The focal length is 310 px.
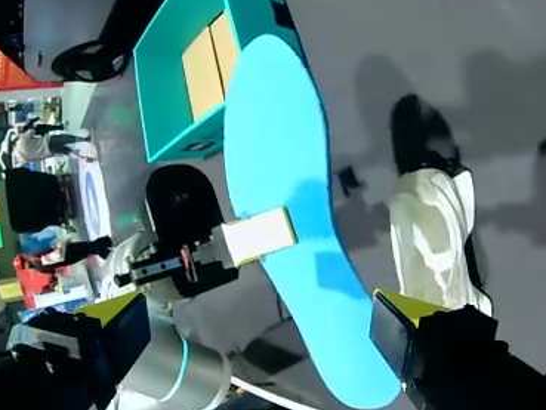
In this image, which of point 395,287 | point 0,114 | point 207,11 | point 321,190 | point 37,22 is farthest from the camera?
point 0,114

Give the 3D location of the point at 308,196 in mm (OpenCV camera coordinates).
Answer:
(19, -5, 166)

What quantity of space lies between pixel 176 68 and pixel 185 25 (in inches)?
5.36

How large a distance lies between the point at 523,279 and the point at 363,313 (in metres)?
0.290

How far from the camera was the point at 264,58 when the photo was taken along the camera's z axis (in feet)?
0.621

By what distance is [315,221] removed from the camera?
166 millimetres

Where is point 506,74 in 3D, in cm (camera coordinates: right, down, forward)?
(27.3, -14.3, 26.5)

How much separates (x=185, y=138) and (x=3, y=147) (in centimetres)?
715.0

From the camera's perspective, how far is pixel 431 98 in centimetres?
34.4

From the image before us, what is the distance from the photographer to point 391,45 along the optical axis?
1.199 feet

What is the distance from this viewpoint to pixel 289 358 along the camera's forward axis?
2.078 feet

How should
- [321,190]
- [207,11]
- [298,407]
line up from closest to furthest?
[321,190]
[207,11]
[298,407]

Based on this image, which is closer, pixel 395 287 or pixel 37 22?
pixel 395 287

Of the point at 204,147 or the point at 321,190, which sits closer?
the point at 321,190

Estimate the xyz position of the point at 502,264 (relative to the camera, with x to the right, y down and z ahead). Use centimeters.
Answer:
(28.3, 7.8, 30.7)

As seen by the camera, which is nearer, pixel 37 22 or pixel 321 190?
pixel 321 190

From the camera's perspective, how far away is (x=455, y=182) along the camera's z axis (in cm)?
31.5

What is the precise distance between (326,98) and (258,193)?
1.057ft

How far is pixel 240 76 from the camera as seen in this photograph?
207mm

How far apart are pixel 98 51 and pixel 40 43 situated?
2.217ft

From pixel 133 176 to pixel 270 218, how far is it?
3481 millimetres

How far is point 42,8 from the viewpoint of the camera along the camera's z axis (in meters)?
1.609

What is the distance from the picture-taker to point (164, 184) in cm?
25.5
